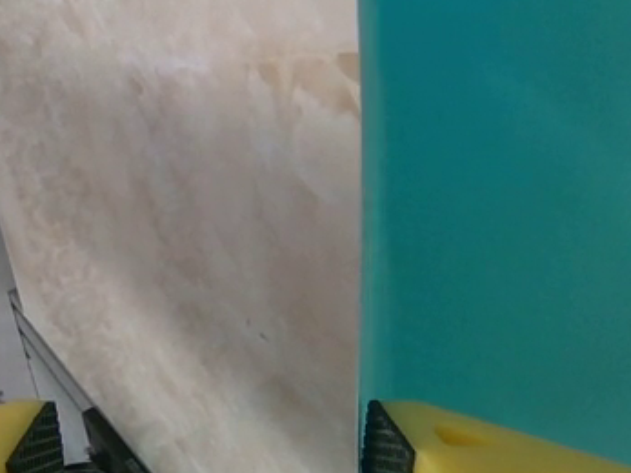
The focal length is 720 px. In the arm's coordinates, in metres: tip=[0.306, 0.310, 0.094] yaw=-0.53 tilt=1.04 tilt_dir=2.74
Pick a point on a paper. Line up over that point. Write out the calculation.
Paper: at (573, 86)
Going straight down, the gripper lands at: (602, 236)
Error right in the image ~ -0.013 m
Error up in the image ~ 0.025 m
Image right, in the arm's axes = (cos(yaw), sin(yaw)) = (cos(-0.53), sin(-0.53)) = (0.863, -0.506)
Image up, in the arm's axes = (-sin(yaw), cos(yaw)) = (0.506, 0.863)
Move = error right * image right + error up * image up = -0.013 * (0.863, -0.506) + 0.025 * (0.506, 0.863) = (0.001, 0.028) m
New position = tip + move = (0.306, 0.310) + (0.001, 0.028) = (0.307, 0.338) m
Length of the move = sqrt(0.001**2 + 0.028**2) = 0.028 m
Lined up before moving (within 0.02 m)? 0.028 >= 0.02, so no
